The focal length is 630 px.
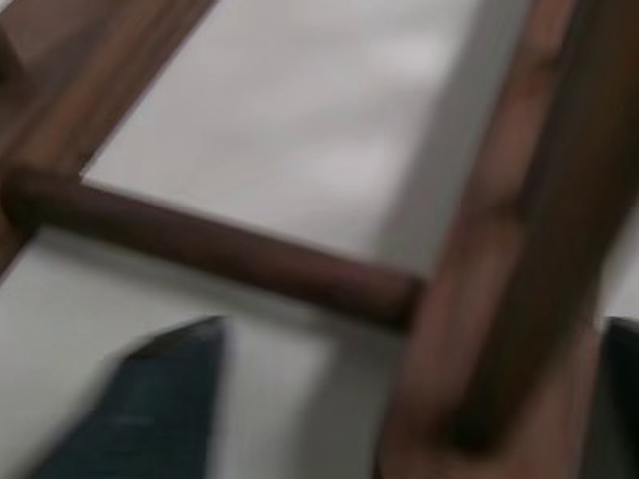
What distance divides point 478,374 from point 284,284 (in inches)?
1.55

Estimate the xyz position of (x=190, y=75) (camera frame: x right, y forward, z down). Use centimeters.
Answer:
(-3.0, 15.3, -3.8)

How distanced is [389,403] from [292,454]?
22 mm

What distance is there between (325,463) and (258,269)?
1.28 inches

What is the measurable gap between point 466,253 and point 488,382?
26 mm

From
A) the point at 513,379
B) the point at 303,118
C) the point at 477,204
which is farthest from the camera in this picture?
the point at 303,118

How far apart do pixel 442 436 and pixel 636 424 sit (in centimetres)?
3.1

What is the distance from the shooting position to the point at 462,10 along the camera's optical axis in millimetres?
164

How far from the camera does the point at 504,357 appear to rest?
0.07 m

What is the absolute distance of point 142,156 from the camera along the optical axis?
0.14 m

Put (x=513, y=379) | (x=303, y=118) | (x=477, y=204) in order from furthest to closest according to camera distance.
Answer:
(x=303, y=118) → (x=477, y=204) → (x=513, y=379)

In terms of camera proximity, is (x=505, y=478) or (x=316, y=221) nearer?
(x=505, y=478)

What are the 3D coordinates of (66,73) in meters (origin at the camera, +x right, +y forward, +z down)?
(-0.051, 0.133, -0.033)

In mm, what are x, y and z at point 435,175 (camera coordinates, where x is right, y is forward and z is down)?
(23, 127, -13)

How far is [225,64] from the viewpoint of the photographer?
15.5 centimetres

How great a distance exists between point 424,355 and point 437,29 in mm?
103

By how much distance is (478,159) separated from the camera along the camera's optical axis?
10.6cm

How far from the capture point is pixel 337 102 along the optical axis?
143 mm

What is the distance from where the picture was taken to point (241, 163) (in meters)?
0.13

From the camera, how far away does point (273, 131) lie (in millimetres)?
139

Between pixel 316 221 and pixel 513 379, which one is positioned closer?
pixel 513 379

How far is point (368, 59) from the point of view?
6.02 inches
